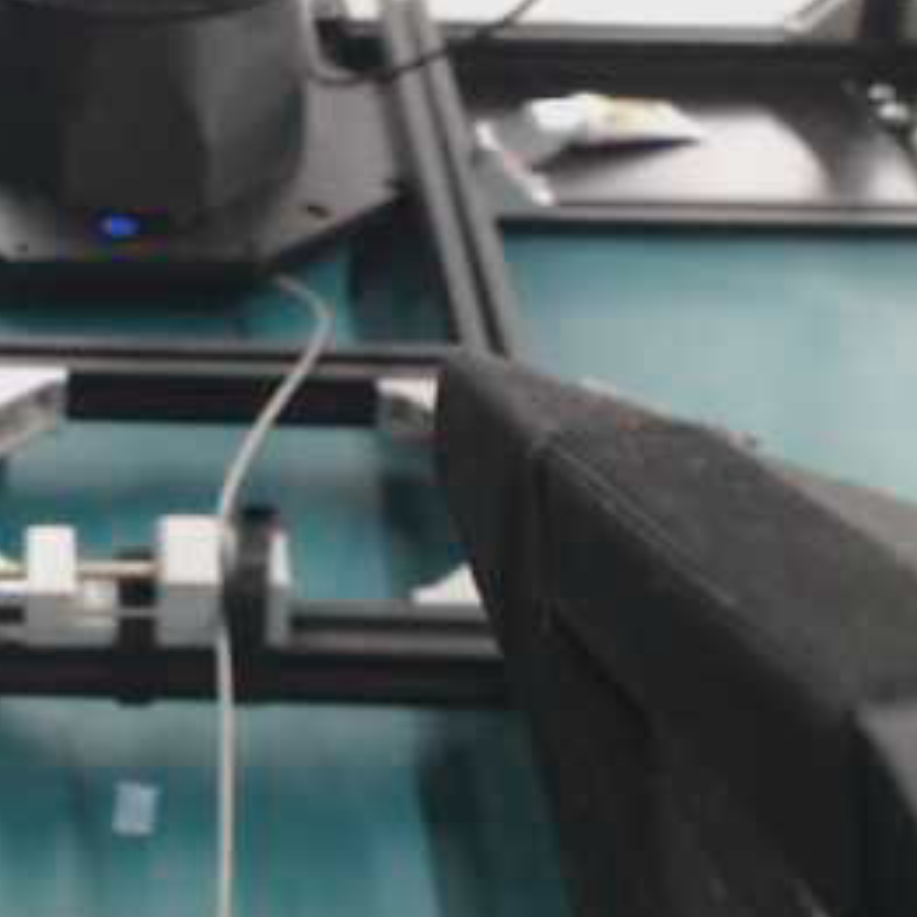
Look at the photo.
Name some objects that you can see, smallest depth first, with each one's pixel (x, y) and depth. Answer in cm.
- white cable connector: [187, 551]; 54.8 cm
- small white packet: [533, 134]; 89.2 cm

